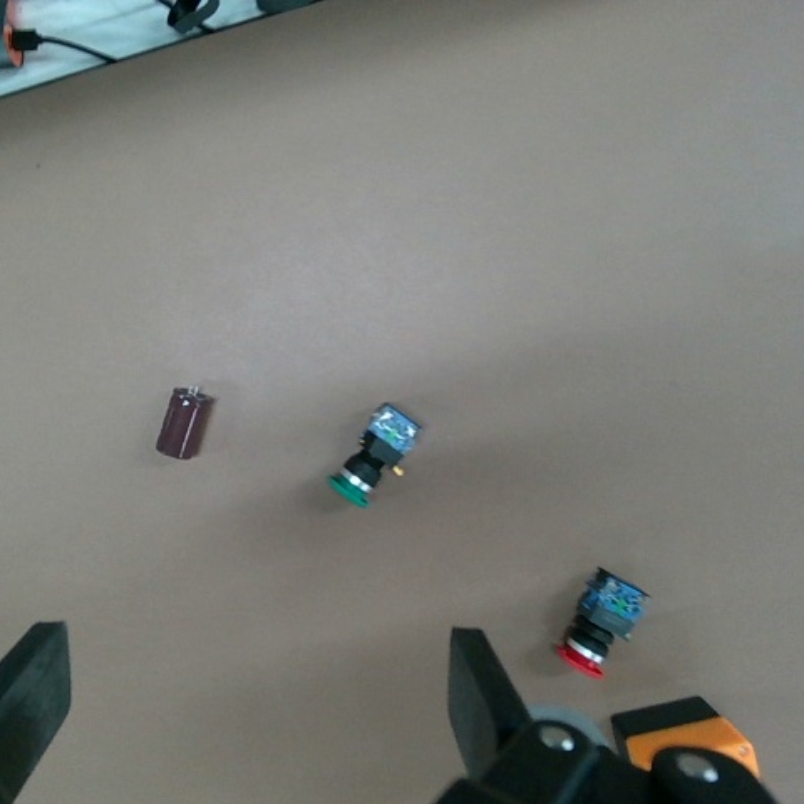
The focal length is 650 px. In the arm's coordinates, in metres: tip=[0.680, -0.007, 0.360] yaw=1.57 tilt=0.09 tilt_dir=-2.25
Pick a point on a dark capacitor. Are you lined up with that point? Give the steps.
Dark capacitor: at (190, 409)
Where the gripper would land: (321, 452)
Error right in the picture ≈ -0.100 m
Error up in the picture ≈ 0.037 m
Picture right, in the arm's axes = (cos(yaw), sin(yaw)) = (cos(1.57), sin(1.57)) = (0.001, 1.000)
Picture up, in the arm's axes = (-sin(yaw), cos(yaw)) = (-1.000, 0.001)
Move = error right × picture right + error up × picture up = -0.100 × (0.001, 1.000) + 0.037 × (-1.000, 0.001) = (-0.037, -0.100) m
Goal = tip + move = (0.680, -0.007) + (-0.037, -0.100) = (0.643, -0.107) m
Distance to move = √((-0.037)² + (-0.100)²) = 0.107 m
Lined up (within 0.02 m)? 0.107 ≥ 0.02, so no
